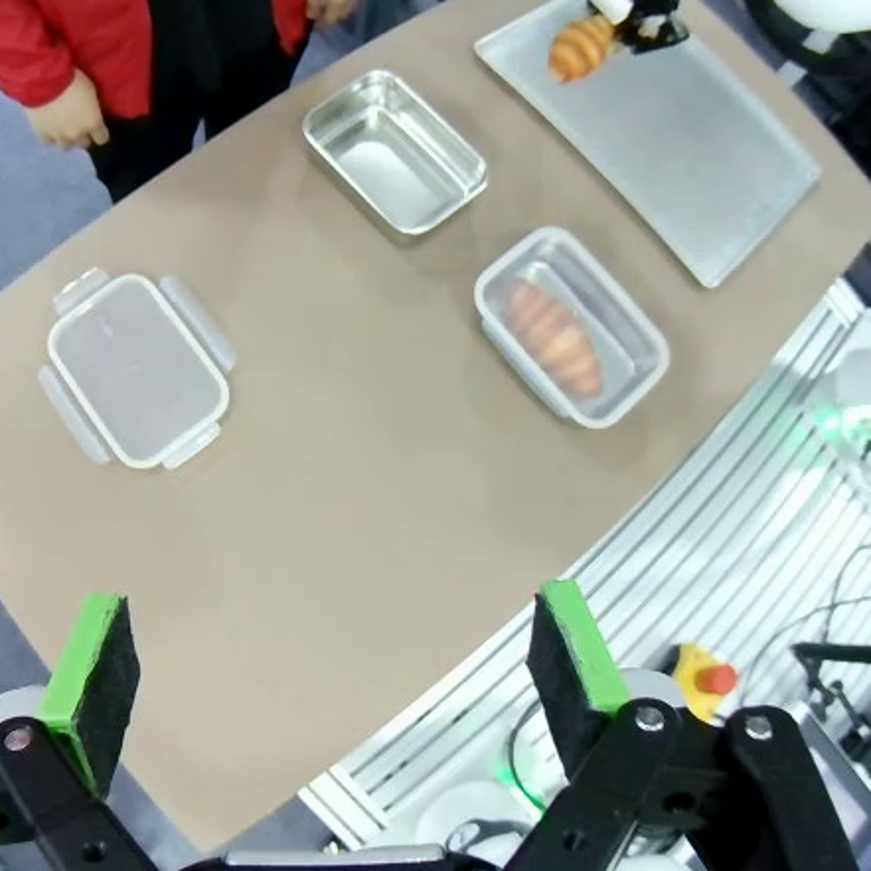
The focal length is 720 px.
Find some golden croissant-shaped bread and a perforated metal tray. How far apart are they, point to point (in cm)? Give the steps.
Golden croissant-shaped bread: pixel (546, 326), depth ≈ 68.3 cm
Perforated metal tray: pixel (678, 135), depth ≈ 78.5 cm
Gap across the image ≈ 34.5 cm
Depth gap = 78.5 - 68.3 = 10.2 cm
Distance = √(gap across the image² + depth gap²) = √(34.5² + 10.2²) = 36.0 cm
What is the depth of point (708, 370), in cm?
72.1
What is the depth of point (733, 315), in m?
0.737
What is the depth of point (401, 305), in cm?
72.5
